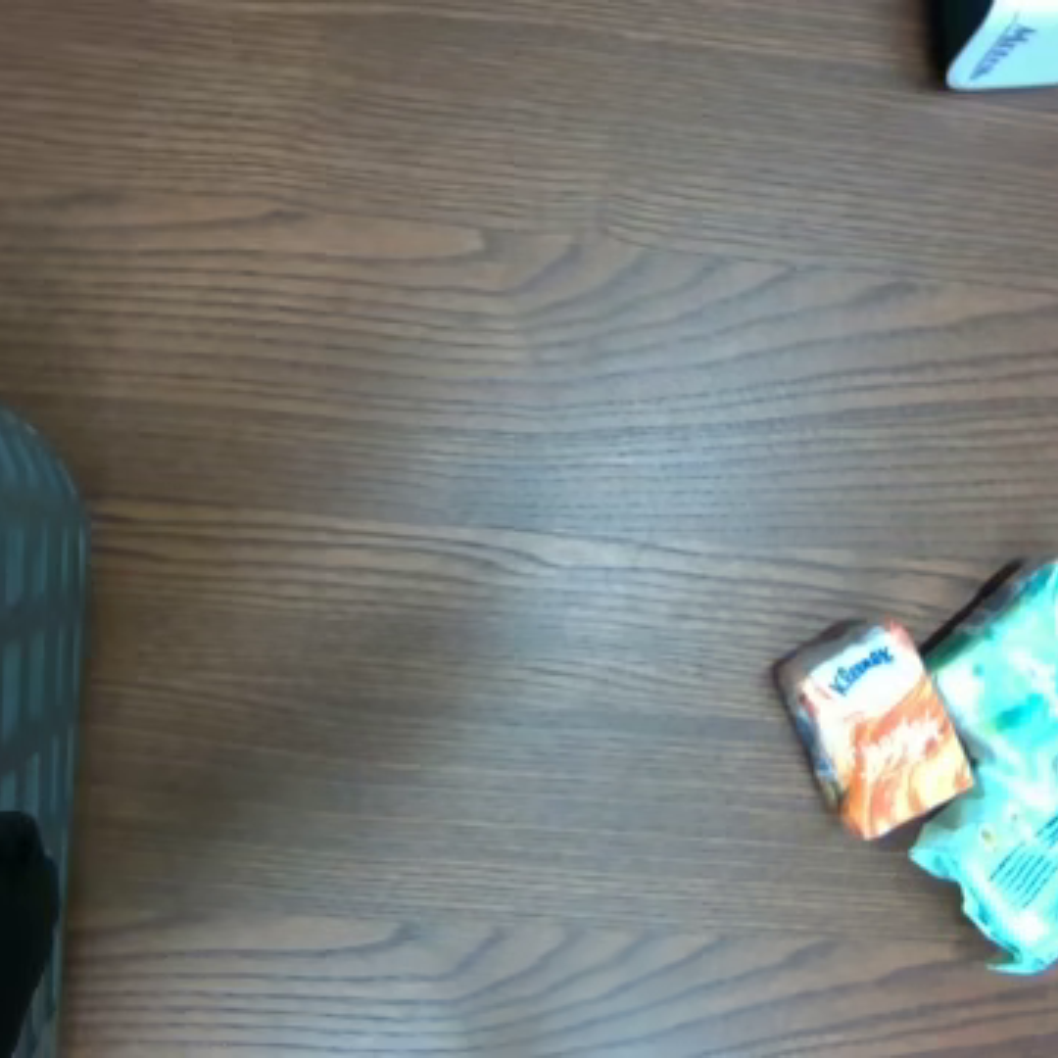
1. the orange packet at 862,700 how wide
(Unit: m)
0.05 m
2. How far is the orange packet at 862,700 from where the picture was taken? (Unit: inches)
15 in
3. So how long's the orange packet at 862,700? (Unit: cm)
8 cm
